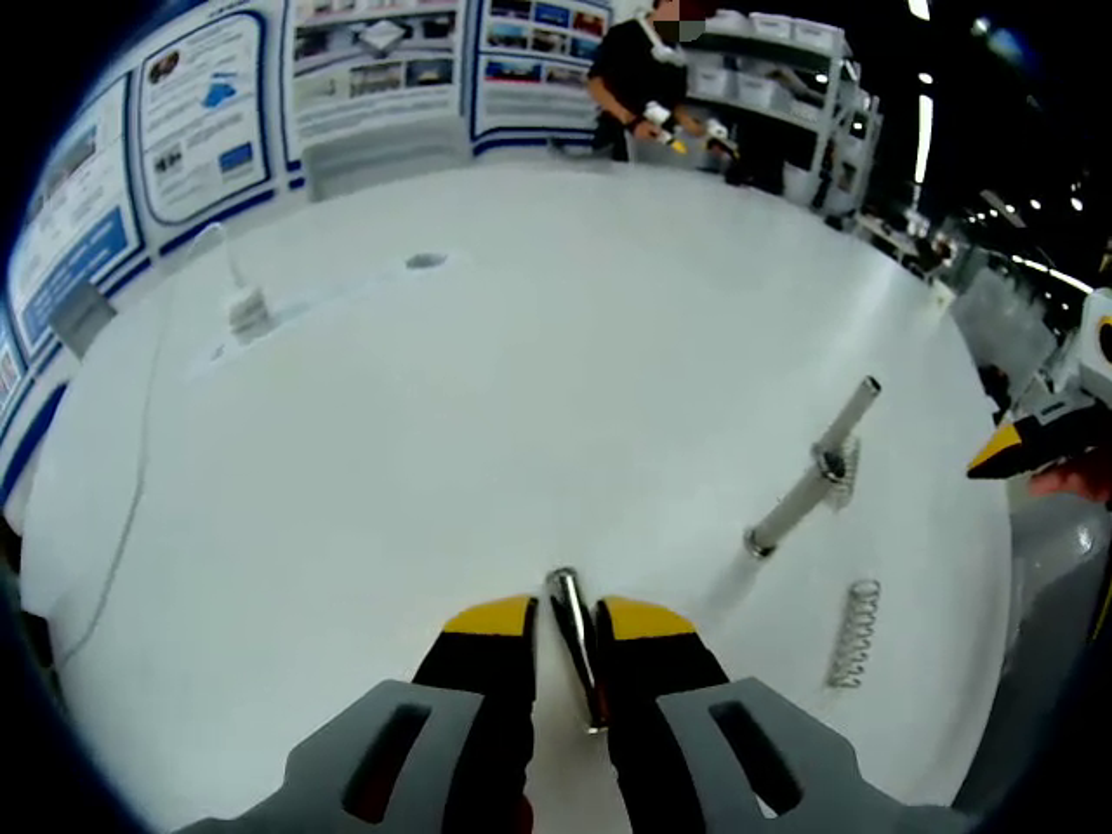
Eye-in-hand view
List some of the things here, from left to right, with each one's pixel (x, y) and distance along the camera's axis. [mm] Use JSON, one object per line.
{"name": "white plastic bin", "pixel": [800, 188], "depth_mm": 1469}
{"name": "metal spring", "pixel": [840, 496], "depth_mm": 156}

